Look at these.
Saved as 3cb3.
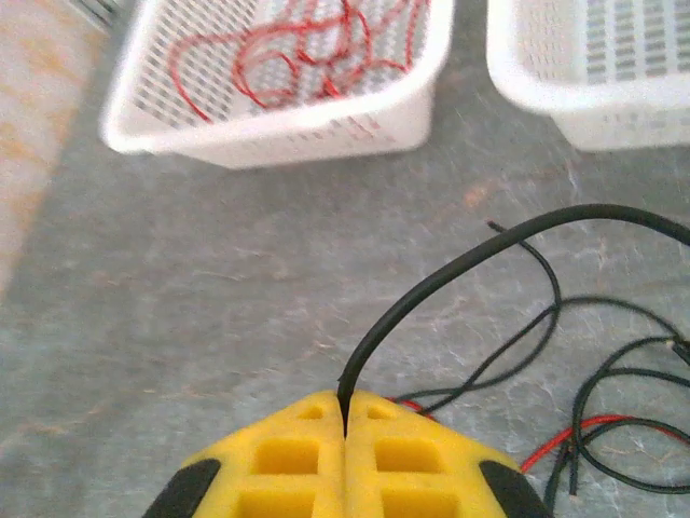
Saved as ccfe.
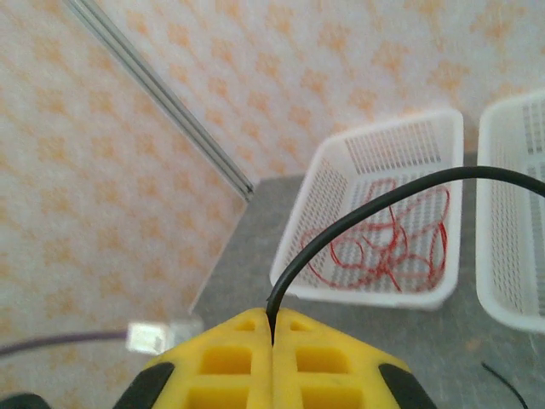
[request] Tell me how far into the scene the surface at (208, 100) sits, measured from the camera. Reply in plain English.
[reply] Maybe 76.0 cm.
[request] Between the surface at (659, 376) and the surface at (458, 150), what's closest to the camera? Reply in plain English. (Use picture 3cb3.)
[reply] The surface at (659, 376) is closer to the camera.
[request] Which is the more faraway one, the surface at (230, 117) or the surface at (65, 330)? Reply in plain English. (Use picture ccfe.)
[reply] The farther one is the surface at (230, 117).
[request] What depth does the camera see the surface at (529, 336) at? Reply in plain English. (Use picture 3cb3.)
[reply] The surface at (529, 336) sits about 24.8 cm away.
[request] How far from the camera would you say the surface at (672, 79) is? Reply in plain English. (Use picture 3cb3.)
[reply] 15.8 cm, roughly.
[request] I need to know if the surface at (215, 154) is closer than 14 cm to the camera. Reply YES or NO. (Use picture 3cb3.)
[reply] NO.
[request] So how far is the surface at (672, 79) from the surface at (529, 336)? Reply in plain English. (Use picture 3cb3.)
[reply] About 14.6 cm, straight-line.
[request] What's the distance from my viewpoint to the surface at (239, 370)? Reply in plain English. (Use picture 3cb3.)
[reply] 32.6 cm or so.
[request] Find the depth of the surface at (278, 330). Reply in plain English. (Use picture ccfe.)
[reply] That's 7.7 cm.
